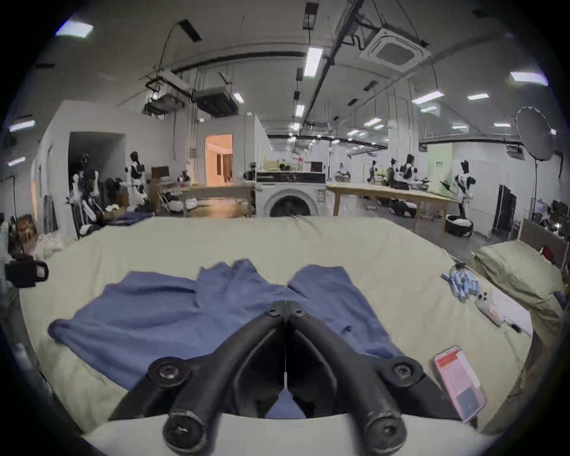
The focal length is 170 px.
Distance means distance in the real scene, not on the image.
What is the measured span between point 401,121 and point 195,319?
7.442 m

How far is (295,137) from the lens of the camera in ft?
24.410

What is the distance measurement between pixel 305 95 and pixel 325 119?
172.2cm

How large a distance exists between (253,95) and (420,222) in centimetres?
888.0

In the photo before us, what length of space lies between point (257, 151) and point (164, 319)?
680.6 cm

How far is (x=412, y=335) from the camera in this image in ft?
0.698

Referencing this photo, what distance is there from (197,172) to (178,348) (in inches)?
271.26

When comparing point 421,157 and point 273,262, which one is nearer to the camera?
point 273,262

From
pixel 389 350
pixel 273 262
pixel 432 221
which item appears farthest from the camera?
pixel 432 221

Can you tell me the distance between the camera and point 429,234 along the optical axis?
2.332m

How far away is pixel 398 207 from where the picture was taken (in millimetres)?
3428

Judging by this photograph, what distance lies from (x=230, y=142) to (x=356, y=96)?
6857 millimetres

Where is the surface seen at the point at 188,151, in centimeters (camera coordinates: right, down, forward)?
(-347.5, -273.9, 502.2)

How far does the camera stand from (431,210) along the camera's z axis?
11.109ft

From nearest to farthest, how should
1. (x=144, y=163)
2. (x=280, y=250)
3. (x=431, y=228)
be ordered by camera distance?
1. (x=280, y=250)
2. (x=431, y=228)
3. (x=144, y=163)

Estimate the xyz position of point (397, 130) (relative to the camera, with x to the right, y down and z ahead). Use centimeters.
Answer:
(413.1, -358.9, 464.2)

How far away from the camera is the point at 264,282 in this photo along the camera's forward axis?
369 millimetres

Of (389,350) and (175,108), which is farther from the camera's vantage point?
(175,108)

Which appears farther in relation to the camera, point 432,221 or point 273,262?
point 432,221

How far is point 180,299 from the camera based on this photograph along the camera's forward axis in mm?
301

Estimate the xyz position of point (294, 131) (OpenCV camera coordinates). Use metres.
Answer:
(0.468, -4.942, 7.773)

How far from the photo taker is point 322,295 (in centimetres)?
33.0

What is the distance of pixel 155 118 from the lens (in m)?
3.718
